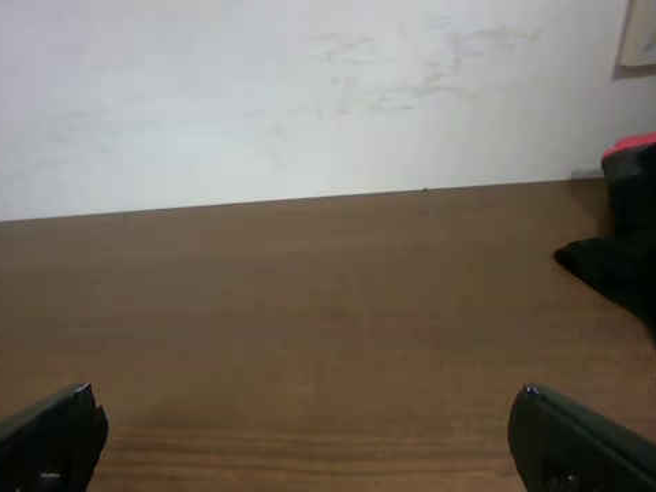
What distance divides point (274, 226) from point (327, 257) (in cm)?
11.0

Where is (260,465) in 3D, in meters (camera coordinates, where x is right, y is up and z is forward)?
(-0.042, -0.135, 0.271)

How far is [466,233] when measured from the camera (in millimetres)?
506

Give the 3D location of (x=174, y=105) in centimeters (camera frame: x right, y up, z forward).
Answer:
(-20.1, 18.3, 56.8)

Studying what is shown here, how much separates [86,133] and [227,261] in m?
0.292

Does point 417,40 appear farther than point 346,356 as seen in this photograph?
Yes

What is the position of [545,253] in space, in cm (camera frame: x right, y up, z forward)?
(21.9, -0.8, 45.7)

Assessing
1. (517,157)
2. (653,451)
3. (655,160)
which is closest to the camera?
(653,451)

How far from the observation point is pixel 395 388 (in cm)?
31.6

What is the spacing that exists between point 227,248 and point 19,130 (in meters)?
0.353

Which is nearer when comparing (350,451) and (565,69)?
(350,451)

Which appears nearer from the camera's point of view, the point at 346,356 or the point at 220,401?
the point at 220,401

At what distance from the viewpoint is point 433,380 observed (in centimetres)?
32.1

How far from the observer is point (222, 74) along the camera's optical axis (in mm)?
548

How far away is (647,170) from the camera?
18.82 inches

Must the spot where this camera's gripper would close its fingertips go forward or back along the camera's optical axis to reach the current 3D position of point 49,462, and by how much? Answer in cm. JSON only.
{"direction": "back", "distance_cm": 1.9}

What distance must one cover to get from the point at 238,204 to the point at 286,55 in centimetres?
21.1

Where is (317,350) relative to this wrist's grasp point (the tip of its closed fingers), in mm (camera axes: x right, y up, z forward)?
(-3, -49, 262)

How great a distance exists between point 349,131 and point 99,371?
1.325 ft

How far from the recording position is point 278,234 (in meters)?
0.540

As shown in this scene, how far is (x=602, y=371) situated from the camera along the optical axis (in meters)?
0.318

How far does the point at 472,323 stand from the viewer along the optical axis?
0.373 meters

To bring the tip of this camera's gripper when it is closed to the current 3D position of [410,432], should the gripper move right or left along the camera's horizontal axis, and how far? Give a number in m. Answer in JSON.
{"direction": "right", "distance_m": 0.057}

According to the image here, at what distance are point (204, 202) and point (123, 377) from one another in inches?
13.24

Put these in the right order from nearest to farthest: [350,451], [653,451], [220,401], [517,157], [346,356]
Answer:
[653,451]
[350,451]
[220,401]
[346,356]
[517,157]

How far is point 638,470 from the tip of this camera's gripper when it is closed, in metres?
0.058

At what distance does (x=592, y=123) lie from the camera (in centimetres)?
57.6
